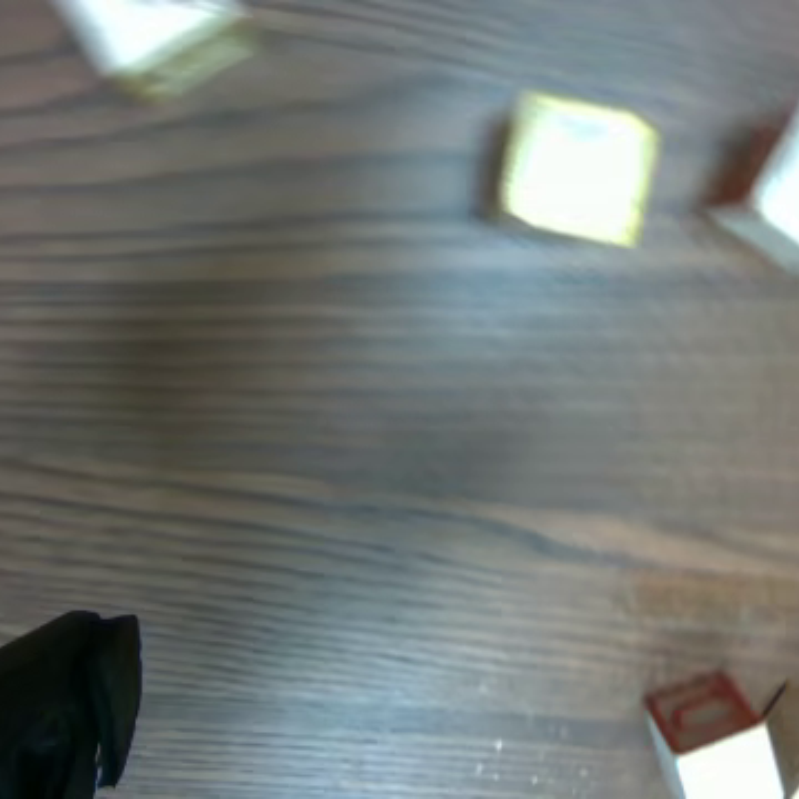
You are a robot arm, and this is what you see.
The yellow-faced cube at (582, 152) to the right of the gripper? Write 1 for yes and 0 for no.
1

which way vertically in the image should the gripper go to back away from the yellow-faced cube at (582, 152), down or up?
down

